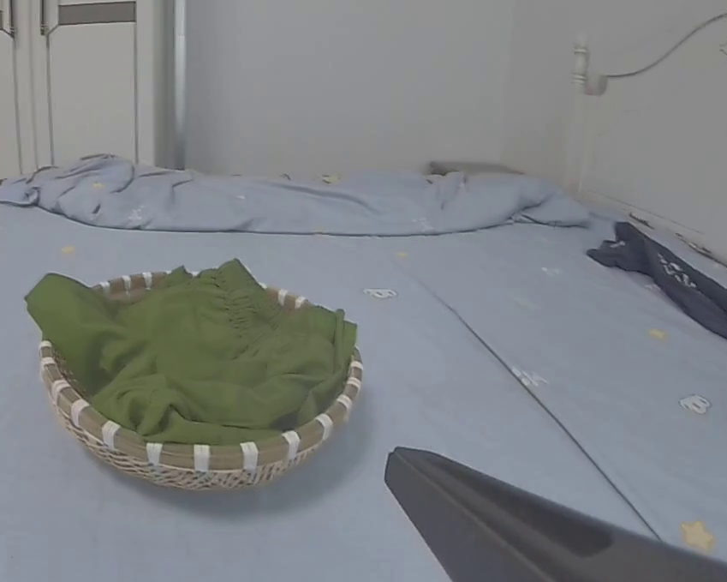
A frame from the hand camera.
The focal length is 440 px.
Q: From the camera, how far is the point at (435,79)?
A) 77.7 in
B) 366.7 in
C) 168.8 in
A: A) 77.7 in
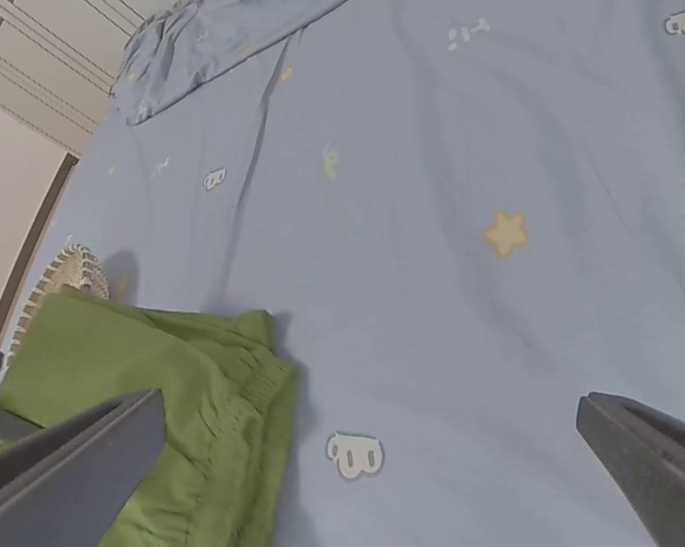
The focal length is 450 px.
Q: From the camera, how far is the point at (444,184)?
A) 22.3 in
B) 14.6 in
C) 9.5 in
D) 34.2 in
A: B) 14.6 in
